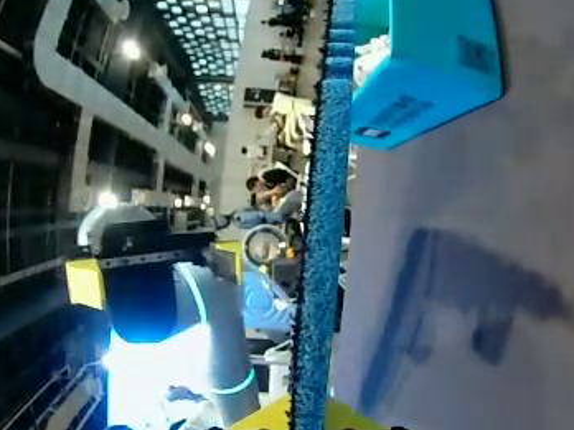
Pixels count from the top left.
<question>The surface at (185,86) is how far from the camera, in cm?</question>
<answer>831.7 centimeters.</answer>
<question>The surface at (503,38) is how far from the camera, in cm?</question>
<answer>30.9 centimeters.</answer>
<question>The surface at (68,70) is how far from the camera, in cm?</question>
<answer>478.4 centimeters.</answer>
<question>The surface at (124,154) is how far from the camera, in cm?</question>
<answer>726.0 centimeters.</answer>
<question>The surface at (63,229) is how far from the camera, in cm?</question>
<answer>540.3 centimeters.</answer>
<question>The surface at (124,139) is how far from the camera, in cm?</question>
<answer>708.9 centimeters.</answer>
